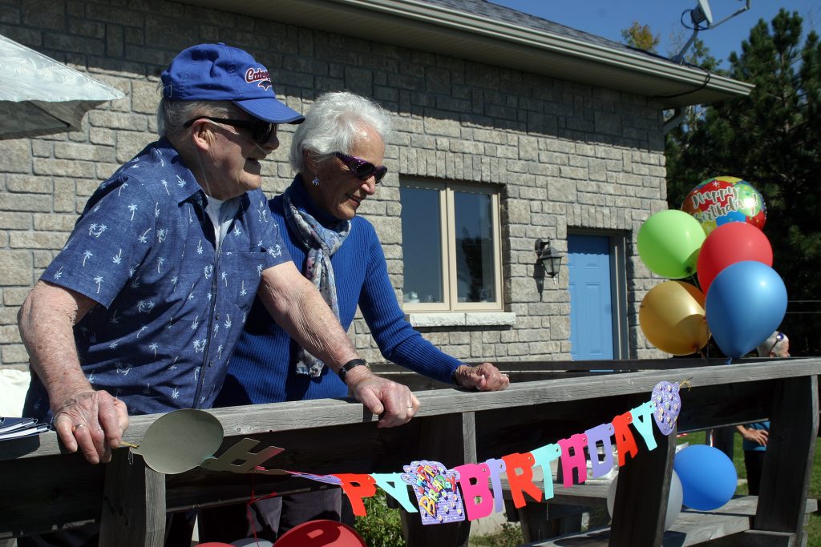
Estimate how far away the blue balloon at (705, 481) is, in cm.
387.9
